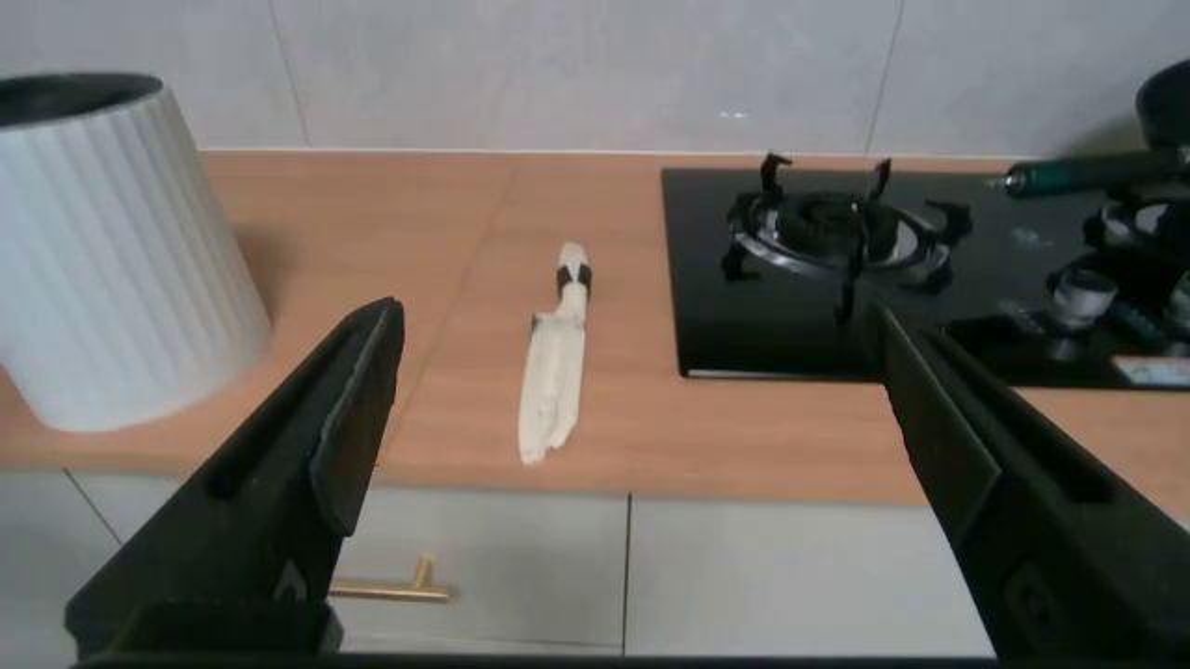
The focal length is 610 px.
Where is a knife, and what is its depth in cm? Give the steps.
Location: (558, 354)
Opposite edges: (529, 351), (584, 358)
Size in the image = sqrt((584 - 529)^2 + (358 - 351)^2) = 55 px
True size: about 4.0 cm
Depth = focal length * true size / size in the image = 610 * 4.0 / 55 = 44.4 cm
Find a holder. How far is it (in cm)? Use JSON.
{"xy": [112, 242], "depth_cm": 36.1}
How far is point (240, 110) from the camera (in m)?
0.89
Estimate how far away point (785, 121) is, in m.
0.88
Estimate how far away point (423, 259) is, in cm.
57.2
